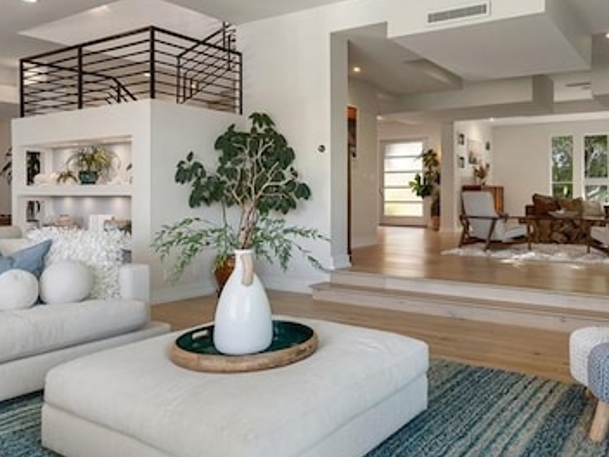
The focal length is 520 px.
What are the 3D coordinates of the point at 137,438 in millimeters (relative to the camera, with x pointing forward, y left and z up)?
(1893, 542, -702)

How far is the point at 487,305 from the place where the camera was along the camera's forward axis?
416 centimetres

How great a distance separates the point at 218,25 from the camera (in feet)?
22.8

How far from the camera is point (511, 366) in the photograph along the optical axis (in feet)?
10.0

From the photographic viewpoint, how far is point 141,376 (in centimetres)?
202

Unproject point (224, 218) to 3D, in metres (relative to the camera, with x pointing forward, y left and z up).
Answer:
(6.00, 0.85, 0.11)

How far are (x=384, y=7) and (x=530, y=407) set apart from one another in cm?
397

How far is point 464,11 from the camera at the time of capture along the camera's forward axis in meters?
4.28

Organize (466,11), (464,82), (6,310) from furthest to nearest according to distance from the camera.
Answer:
1. (464,82)
2. (466,11)
3. (6,310)

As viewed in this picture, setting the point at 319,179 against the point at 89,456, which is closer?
the point at 89,456

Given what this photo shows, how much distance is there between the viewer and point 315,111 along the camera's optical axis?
5596 mm

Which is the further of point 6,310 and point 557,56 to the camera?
point 557,56

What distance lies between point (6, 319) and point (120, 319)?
22.7 inches

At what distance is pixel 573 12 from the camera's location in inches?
180

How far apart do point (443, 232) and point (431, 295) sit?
627 cm

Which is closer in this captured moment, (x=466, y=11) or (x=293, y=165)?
(x=466, y=11)

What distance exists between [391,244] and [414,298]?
383 cm

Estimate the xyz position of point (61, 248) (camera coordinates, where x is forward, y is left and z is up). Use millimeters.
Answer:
(3467, 1446, -113)

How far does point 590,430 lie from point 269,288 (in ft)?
14.0

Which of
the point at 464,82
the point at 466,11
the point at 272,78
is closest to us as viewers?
the point at 466,11

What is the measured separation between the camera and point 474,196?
282 inches

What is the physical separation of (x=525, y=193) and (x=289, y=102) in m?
8.69

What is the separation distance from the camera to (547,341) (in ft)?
11.5
